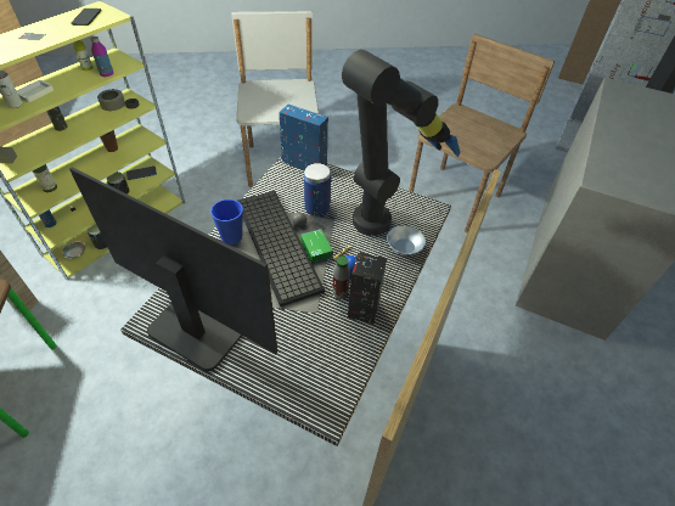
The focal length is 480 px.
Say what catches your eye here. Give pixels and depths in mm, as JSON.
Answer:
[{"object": "cup", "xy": [228, 228], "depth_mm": 1354}, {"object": "keyboard", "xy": [280, 248], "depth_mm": 1400}, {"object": "monitor", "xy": [185, 276], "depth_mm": 1035}, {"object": "box", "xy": [366, 287], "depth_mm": 1153}]

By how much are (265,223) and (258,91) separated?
1473 millimetres

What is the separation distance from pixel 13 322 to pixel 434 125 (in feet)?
6.72

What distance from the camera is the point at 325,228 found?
147.9 cm

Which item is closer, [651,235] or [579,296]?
[651,235]

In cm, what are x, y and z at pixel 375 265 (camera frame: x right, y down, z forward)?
(9.0, 3.0, 114.9)

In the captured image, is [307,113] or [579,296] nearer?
[307,113]

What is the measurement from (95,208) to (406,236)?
853 millimetres

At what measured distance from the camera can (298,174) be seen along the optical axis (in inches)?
64.64

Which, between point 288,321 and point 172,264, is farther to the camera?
point 288,321

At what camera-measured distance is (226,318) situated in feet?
3.55

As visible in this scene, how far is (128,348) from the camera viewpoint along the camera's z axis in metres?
2.11

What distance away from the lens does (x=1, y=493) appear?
5.664 ft

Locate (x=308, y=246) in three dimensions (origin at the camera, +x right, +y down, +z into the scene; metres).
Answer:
(-0.086, -0.020, 1.390)

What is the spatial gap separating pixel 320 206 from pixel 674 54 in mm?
2057

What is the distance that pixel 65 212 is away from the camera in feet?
7.65

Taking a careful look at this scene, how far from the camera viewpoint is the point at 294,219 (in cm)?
144.8

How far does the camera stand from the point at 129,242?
108.6 centimetres
